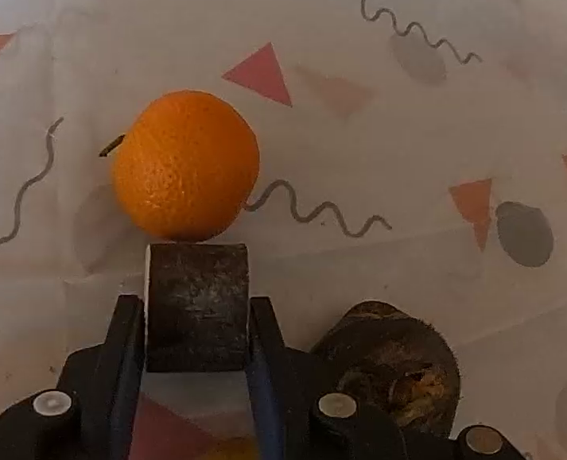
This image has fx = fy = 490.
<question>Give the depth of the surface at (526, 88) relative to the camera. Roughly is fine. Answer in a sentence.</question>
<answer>The estimated depth of the surface at (526, 88) from the camera is 221 mm.</answer>
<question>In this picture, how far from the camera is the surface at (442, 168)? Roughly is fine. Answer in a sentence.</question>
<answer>The surface at (442, 168) appears at a camera distance of 178 mm.</answer>
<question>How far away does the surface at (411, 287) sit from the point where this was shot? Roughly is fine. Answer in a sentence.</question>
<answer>The surface at (411, 287) sits 153 mm from the camera.</answer>
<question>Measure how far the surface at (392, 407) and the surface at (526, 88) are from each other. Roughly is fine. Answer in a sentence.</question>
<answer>Measured point to point, the surface at (392, 407) and the surface at (526, 88) are 185 mm apart.</answer>
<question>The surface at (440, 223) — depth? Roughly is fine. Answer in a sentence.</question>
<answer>The surface at (440, 223) is at a depth of 167 mm.</answer>
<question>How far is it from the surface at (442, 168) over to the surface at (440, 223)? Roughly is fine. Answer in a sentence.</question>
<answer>The distance of the surface at (442, 168) from the surface at (440, 223) is about 24 mm.</answer>
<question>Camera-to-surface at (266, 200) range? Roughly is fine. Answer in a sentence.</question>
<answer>Measured from the camera, the surface at (266, 200) is 148 mm away.</answer>
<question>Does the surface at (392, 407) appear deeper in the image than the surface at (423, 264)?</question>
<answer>no</answer>
